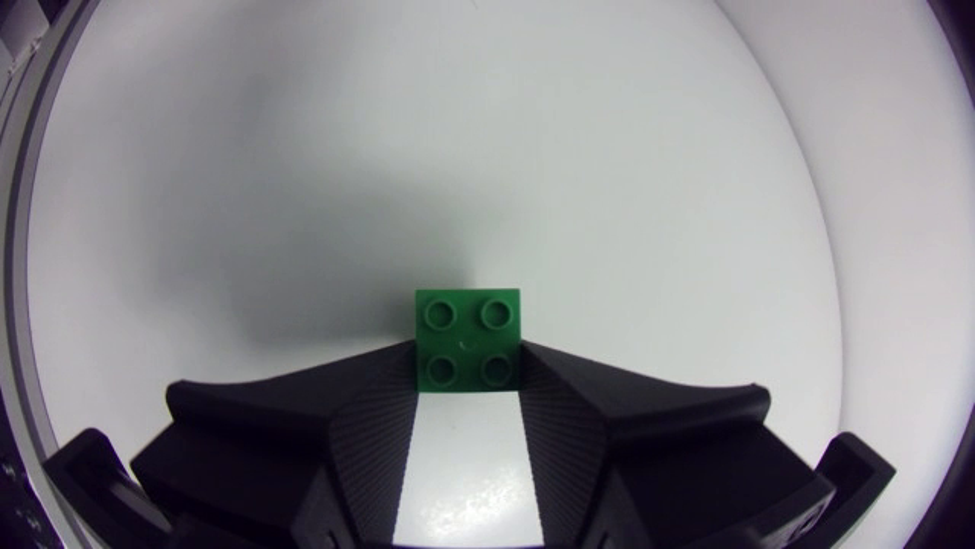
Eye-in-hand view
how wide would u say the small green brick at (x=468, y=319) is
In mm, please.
31 millimetres.
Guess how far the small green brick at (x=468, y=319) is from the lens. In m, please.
0.103 metres.
